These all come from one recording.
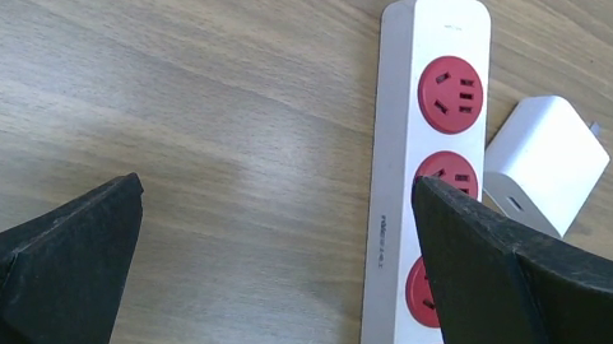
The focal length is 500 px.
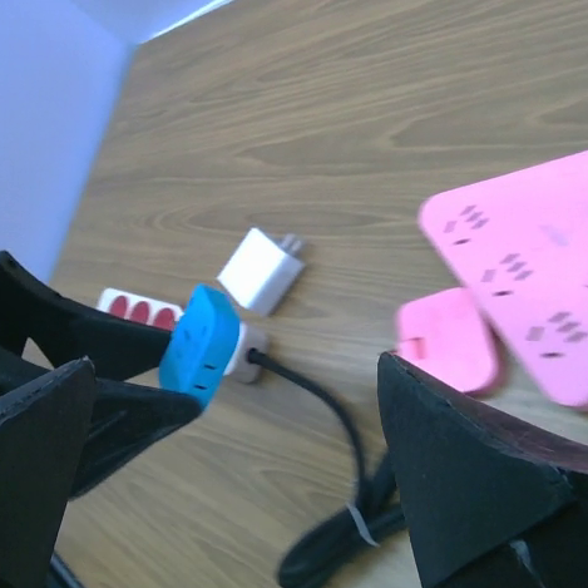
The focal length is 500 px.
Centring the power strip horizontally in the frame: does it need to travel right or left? left
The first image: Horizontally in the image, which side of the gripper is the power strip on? right
